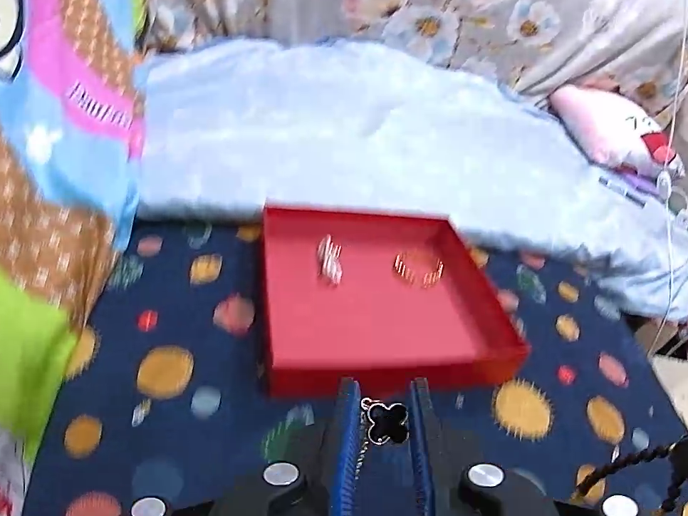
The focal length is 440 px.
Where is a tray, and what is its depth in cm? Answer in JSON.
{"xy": [376, 329], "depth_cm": 44.7}
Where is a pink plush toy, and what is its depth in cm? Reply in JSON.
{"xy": [617, 136], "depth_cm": 105.1}
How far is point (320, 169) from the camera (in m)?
0.613
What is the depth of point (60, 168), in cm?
38.7
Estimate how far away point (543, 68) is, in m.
1.198
